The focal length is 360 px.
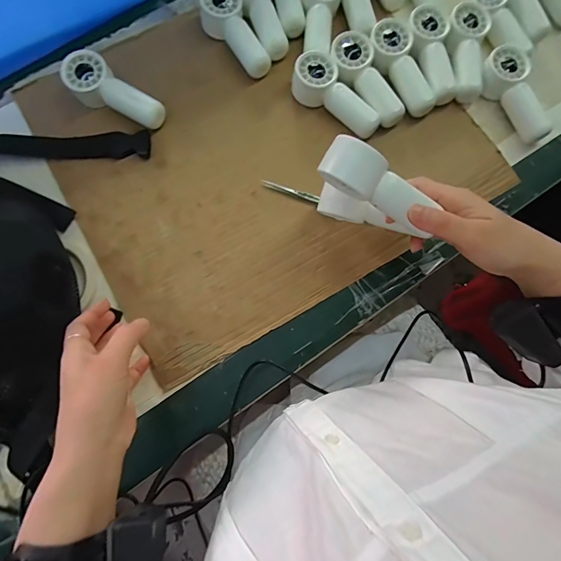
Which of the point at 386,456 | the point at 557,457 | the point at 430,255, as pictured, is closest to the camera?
the point at 557,457

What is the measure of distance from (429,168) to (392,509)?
337mm

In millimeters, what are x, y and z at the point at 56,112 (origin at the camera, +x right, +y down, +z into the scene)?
(-251, -187, 403)

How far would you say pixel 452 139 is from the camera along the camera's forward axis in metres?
0.409

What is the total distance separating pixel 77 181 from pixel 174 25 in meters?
0.219

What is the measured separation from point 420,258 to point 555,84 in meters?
0.263

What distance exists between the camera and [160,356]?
352mm

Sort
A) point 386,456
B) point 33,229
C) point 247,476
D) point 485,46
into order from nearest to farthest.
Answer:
1. point 386,456
2. point 247,476
3. point 33,229
4. point 485,46

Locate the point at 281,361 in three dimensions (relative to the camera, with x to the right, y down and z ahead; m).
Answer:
(0.001, 0.081, 0.361)

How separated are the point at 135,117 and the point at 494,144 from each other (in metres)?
0.399

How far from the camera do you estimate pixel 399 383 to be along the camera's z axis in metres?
0.288

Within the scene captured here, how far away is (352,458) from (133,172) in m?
0.351

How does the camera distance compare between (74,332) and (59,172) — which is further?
(59,172)

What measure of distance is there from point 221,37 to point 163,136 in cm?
13.6

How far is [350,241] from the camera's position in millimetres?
384

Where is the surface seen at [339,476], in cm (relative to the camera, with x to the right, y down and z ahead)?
(3.6, 12.1, 22.2)

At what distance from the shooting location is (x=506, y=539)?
6.42 inches

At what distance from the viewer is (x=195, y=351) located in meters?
0.353

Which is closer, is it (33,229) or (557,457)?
(557,457)

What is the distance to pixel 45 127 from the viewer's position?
40.0 cm

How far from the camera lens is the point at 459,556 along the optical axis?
16.4cm

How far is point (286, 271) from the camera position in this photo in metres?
0.380

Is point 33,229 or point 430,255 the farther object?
point 430,255
